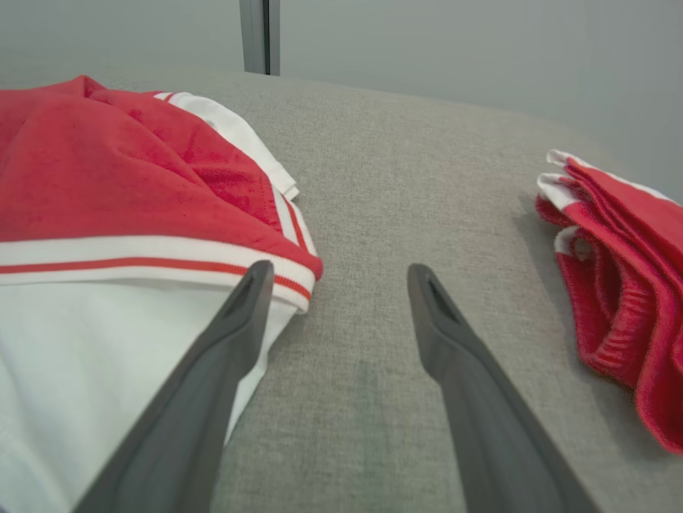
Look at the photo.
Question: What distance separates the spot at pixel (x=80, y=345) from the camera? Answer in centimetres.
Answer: About 12cm.

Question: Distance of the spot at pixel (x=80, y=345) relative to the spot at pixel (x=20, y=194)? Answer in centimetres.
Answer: About 7cm.

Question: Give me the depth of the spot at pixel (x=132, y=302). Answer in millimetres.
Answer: About 132mm.

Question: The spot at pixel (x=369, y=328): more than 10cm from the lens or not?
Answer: Yes.

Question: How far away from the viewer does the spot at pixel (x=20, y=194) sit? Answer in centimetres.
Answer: About 13cm.

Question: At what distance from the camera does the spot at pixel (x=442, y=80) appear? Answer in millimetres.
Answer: About 612mm.

